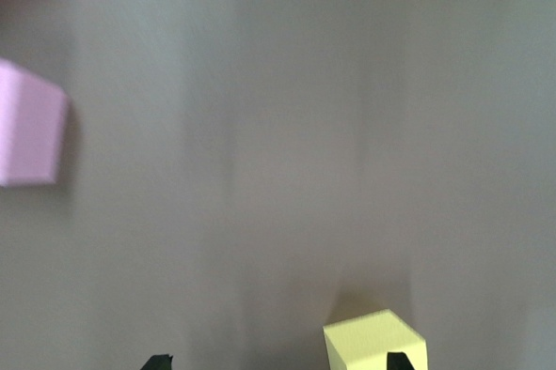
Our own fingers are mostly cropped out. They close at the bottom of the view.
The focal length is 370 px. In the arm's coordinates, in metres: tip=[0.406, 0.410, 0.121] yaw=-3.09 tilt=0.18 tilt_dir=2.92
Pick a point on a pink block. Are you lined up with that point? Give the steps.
Pink block: pixel (32, 102)
Spot straight below the gripper: (259, 277)
Offset right in the picture ≈ -0.125 m
Offset up in the picture ≈ 0.122 m
Picture right, in the arm's axes = (cos(yaw), sin(yaw)) = (cos(-3.09), sin(-3.09)) = (-0.999, -0.052)
Picture up, in the arm's axes = (-sin(yaw), cos(yaw)) = (0.052, -0.999)
Move = offset right × picture right + offset up × picture up = -0.125 × (-0.999, -0.052) + 0.122 × (0.052, -0.999) = (0.131, -0.115) m
Target = tip + move = (0.406, 0.410) + (0.131, -0.115) = (0.537, 0.295) m
Length of the move = √(0.131² + (-0.115)²) = 0.174 m
Lined up (within 0.02 m)? 0.174 ≥ 0.02, so no
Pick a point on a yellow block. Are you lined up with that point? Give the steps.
Yellow block: pixel (360, 342)
Spot straight below the gripper: (259, 277)
Offset right in the picture ≈ 0.067 m
Offset up in the picture ≈ -0.040 m
Picture right, in the arm's axes = (cos(yaw), sin(yaw)) = (cos(-3.09), sin(-3.09)) = (-0.999, -0.052)
Picture up, in the arm's axes = (-sin(yaw), cos(yaw)) = (0.052, -0.999)
Move = offset right × picture right + offset up × picture up = 0.067 × (-0.999, -0.052) + (-0.040) × (0.052, -0.999) = (-0.069, 0.036) m
Target = tip + move = (0.406, 0.410) + (-0.069, 0.036) = (0.337, 0.446) m
Length of the move = √((-0.069)² + 0.036²) = 0.078 m
Lined up (within 0.02 m)? 0.078 ≥ 0.02, so no
